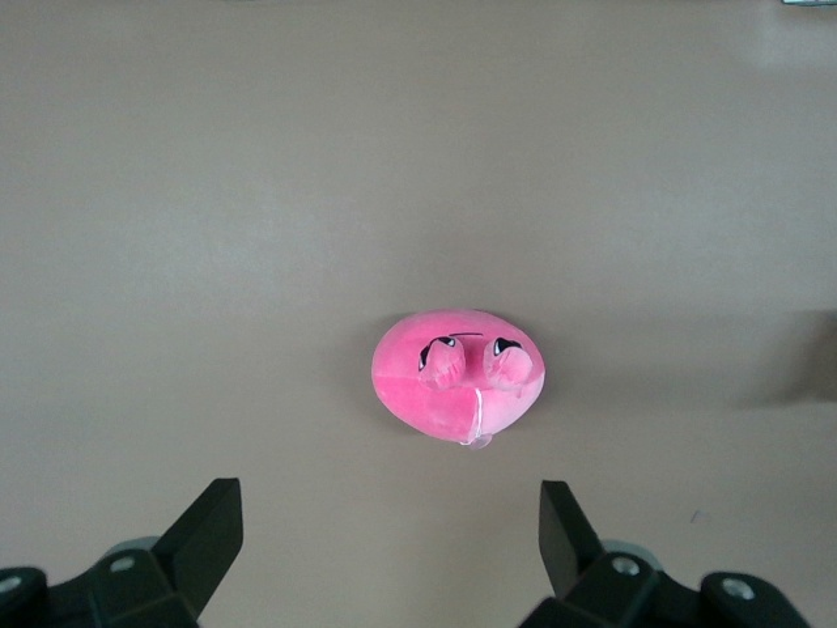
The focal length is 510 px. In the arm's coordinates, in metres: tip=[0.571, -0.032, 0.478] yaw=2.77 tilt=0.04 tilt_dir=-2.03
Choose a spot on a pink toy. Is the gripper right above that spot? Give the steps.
Pink toy: at (458, 373)
Spot straight below the gripper: (411, 366)
Offset right in the picture ≈ 0.043 m
Offset up in the picture ≈ 0.000 m
Picture right, in the arm's axes = (cos(yaw), sin(yaw)) = (cos(2.77), sin(2.77)) = (-0.932, 0.363)
Picture up, in the arm's axes = (-sin(yaw), cos(yaw)) = (-0.363, -0.932)
Move = offset right * picture right + offset up * picture up = 0.043 * (-0.932, 0.363) + 0.000 * (-0.363, -0.932) = (-0.040, 0.016) m
New position = tip + move = (0.571, -0.032) + (-0.040, 0.016) = (0.531, -0.016) m
Distance to move = sqrt((-0.040)^2 + 0.016^2) = 0.043 m
Lined up (within 0.02 m)? 0.043 >= 0.02, so no
